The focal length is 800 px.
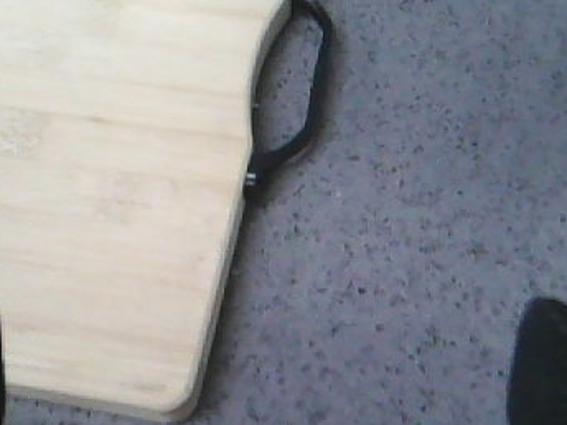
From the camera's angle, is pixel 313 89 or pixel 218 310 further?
pixel 313 89

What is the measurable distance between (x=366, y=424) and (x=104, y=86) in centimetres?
15.4

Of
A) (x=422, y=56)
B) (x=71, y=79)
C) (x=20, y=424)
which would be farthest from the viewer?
(x=422, y=56)

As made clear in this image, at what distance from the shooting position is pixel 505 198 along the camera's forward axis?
298 mm

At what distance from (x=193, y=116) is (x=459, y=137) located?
0.336 feet

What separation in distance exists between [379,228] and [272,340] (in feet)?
0.185

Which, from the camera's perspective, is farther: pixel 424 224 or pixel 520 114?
pixel 520 114

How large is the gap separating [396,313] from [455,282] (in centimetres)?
2.4

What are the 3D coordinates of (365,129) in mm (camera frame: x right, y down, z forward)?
(32, -33, 314)

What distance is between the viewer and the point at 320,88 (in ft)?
1.031

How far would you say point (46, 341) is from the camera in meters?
0.258

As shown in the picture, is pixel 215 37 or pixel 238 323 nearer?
pixel 238 323

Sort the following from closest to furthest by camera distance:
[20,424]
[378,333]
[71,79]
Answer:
1. [20,424]
2. [378,333]
3. [71,79]

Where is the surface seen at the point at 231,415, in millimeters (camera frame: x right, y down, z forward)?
(-16, 64, 262)

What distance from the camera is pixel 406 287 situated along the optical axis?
0.283 m

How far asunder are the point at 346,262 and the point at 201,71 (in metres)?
0.092

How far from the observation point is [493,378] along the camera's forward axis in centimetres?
26.7

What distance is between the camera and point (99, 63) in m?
0.311

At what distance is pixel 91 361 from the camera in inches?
10.02

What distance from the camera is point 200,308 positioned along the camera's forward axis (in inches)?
10.28

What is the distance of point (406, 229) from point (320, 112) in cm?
6.0

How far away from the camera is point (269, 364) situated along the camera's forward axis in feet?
0.887

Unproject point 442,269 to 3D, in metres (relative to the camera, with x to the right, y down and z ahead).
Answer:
(0.055, 0.020, 0.285)
